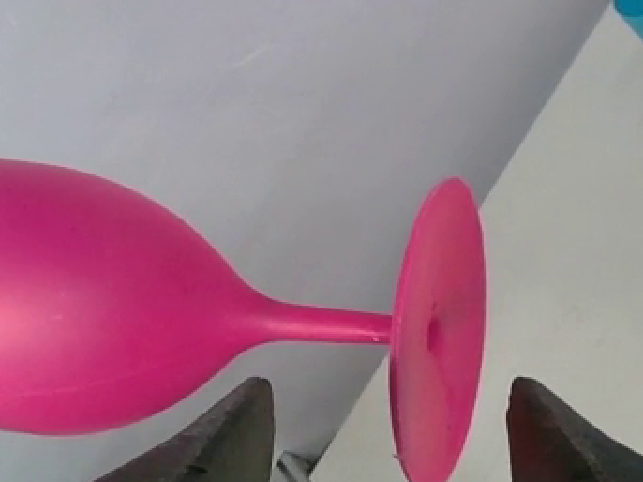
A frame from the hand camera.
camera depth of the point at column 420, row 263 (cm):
15.1
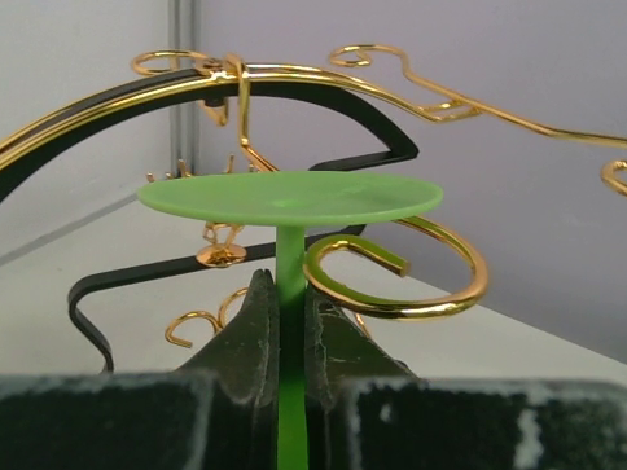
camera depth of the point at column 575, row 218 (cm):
53.3
